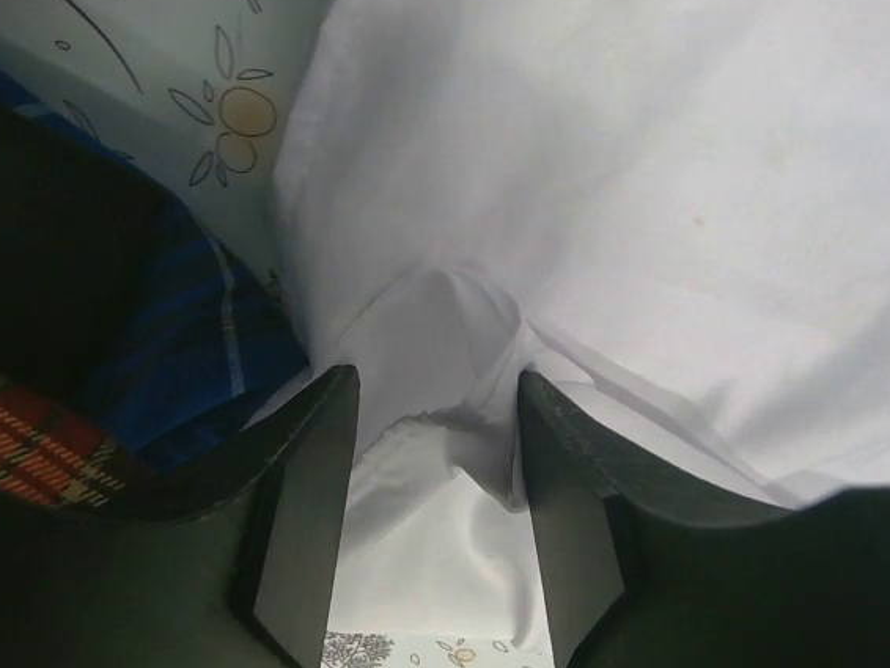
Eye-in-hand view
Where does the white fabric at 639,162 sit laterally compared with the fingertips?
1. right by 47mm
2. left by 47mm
1.
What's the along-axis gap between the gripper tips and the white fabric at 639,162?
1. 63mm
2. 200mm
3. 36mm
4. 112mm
3.
